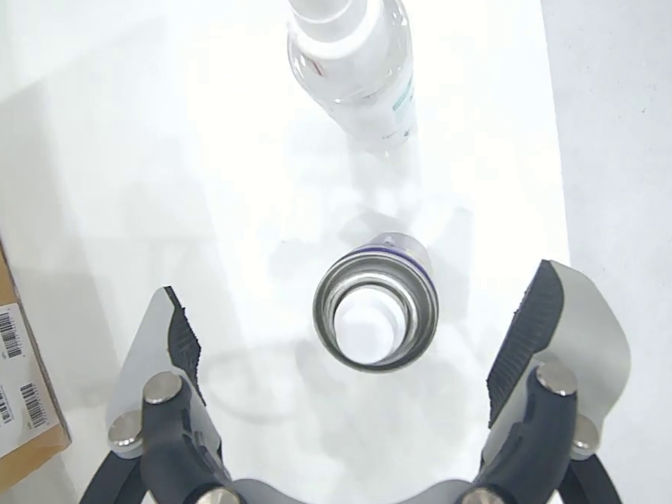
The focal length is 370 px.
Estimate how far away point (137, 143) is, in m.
0.23
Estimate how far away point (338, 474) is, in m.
0.24
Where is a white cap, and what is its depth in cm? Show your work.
Pixel: (369, 318)
Endpoints: (339, 348), (397, 301)
Apparent size = sqrt((397 - 339)**2 + (348 - 301)**2) = 75 px
Actual size ~ 2.3 cm
Depth = focal length * actual size / apparent size = 370 * 2.3 / 75 = 11.3 cm
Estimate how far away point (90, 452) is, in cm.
27.6
